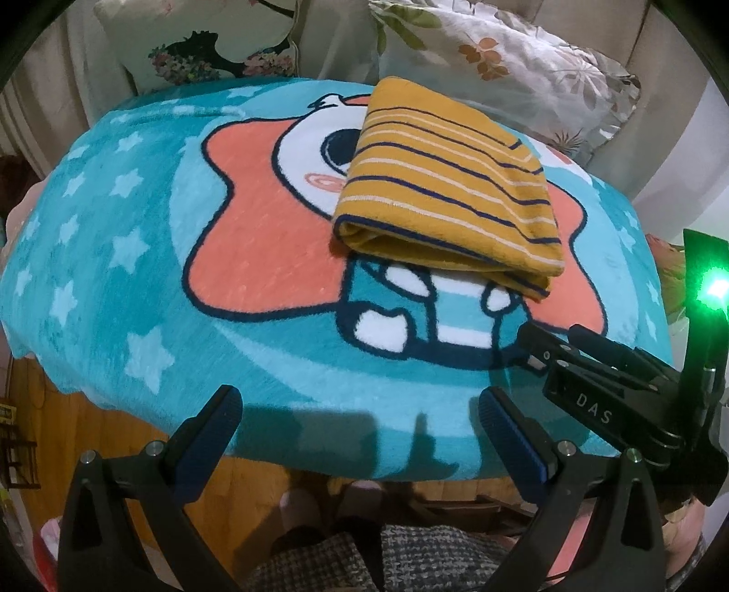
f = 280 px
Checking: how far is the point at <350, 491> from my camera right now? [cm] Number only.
73.0
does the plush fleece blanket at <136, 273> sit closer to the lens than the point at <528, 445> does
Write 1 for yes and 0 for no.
0
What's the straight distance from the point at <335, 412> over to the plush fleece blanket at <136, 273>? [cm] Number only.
21.0
